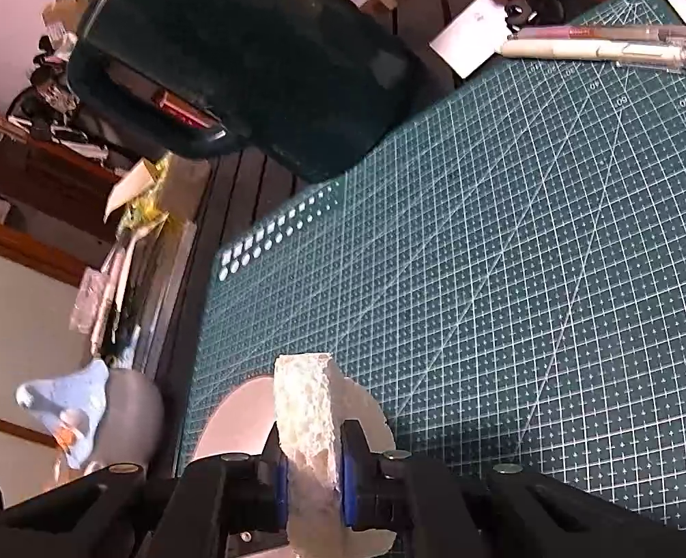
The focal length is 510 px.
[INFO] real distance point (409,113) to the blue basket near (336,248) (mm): Not in frame.
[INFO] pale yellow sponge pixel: (310,445)
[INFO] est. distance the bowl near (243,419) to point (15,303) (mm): 1835
